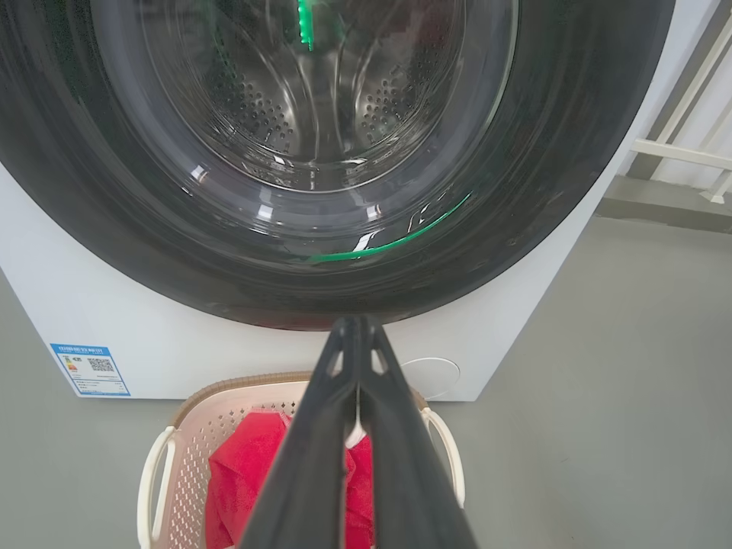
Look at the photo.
Going by depth from the camera, is the surface at (722,470) the nearer one relative to the big white washing machine at (60,305)?
A. No
B. Yes
-> A
camera to the surface at (354,184) distance pls
A. 100.1 centimeters
B. 61.9 centimeters
C. 38.3 centimeters
-> C
Camera distance of the surface at (293,269)?
A. 21.9 centimeters
B. 36.7 centimeters
-> B
dist the surface at (605,517) to the big white washing machine at (60,305)?
A. 169.1 centimeters
B. 74.9 centimeters
C. 254.1 centimeters
D. 112.5 centimeters
-> B
Okay, the surface at (459,332) versus the surface at (702,280): which one's closer to the camera?
A. the surface at (459,332)
B. the surface at (702,280)
-> A
